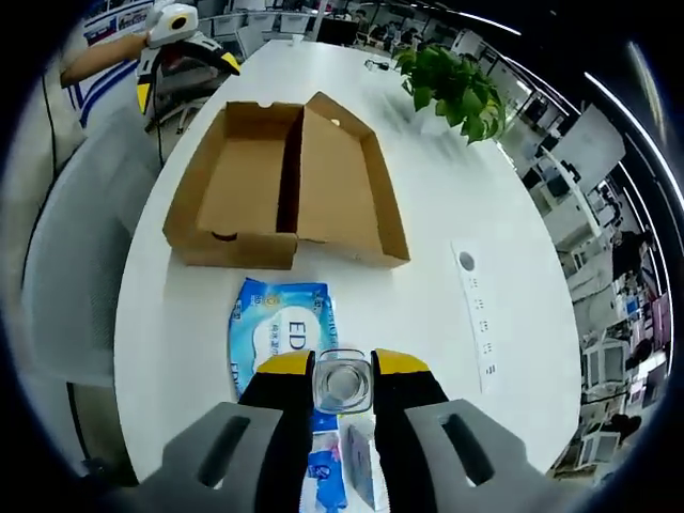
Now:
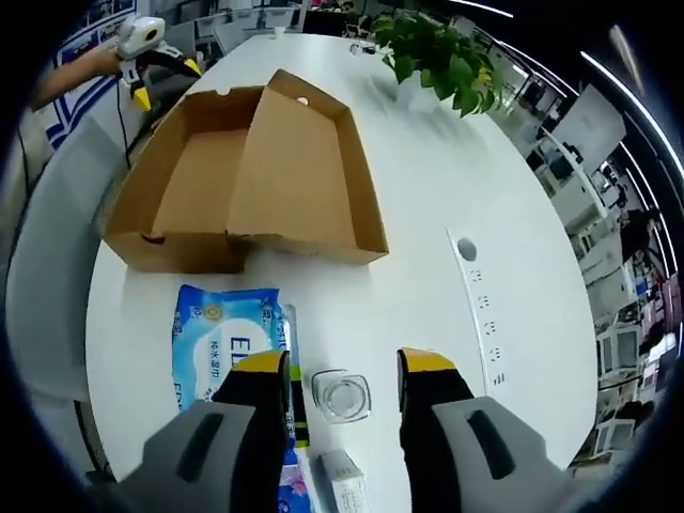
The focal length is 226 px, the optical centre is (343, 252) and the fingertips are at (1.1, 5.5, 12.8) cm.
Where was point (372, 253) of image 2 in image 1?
[397, 259]
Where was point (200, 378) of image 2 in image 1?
[259, 357]
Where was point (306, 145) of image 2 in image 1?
[343, 165]
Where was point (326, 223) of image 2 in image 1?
[360, 231]
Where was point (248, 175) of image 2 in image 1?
[307, 191]
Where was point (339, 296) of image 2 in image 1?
[368, 294]
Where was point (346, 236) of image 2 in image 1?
[375, 243]
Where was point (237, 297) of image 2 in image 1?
[292, 289]
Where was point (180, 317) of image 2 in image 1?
[240, 305]
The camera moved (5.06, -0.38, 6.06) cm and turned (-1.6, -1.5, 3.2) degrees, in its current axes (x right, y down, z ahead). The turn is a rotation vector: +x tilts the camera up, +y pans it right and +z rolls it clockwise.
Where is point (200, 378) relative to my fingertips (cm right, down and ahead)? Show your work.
In image 1: (259, 357)
Lens distortion: too large to triangulate
Estimated depth ≈ 14.5 cm
Right of the camera ≈ -12.5 cm
Down from the camera ≈ 11.1 cm
Offset = (right, down, depth) − fingertips = (-12.5, 11.1, 14.5) − (1.1, 5.5, 12.8) = (-13.6, 5.6, 1.7) cm
Would the fingertips close on that exact spot? no
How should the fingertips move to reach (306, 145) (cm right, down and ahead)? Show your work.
In image 1: (343, 165)
Lens distortion: too large to triangulate
Estimated depth ≈ 28.1 cm
Right of the camera ≈ -5.0 cm
Down from the camera ≈ -14.6 cm
Offset = (right, down, depth) − fingertips = (-5.0, -14.6, 28.1) − (1.1, 5.5, 12.8) = (-6.1, -20.1, 15.3) cm
Would the fingertips close on that exact spot? no
